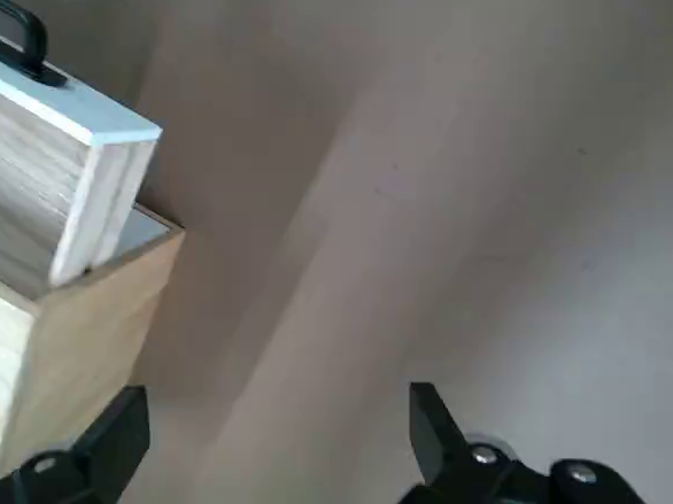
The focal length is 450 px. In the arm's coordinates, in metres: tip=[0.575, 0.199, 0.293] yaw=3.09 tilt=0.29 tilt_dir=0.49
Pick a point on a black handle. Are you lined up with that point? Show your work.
Black handle: pixel (28, 61)
Going straight down, the gripper lands at: (373, 211)
Error right in the image ≈ -0.219 m
Error up in the image ≈ 0.128 m
Image right, in the arm's axes = (cos(yaw), sin(yaw)) = (cos(3.09), sin(3.09)) = (-0.999, 0.052)
Image up, in the arm's axes = (-sin(yaw), cos(yaw)) = (-0.052, -0.999)
Move = error right × image right + error up × image up = -0.219 × (-0.999, 0.052) + 0.128 × (-0.052, -0.999) = (0.212, -0.139) m
Target = tip + move = (0.575, 0.199) + (0.212, -0.139) = (0.787, 0.060) m
Distance to move = √(0.212² + (-0.139)²) = 0.254 m
Lined up (within 0.02 m)? 0.254 ≥ 0.02, so no
